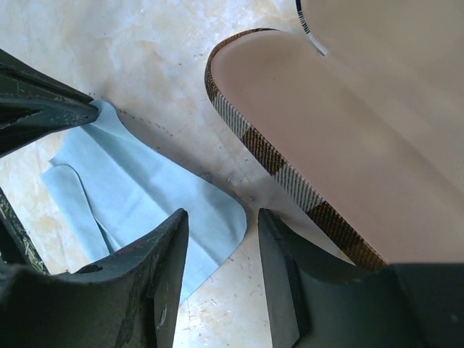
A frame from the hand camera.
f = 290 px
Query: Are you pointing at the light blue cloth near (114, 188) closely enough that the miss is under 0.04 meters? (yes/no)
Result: No
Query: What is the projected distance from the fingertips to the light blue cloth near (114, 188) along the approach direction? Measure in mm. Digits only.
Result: 34
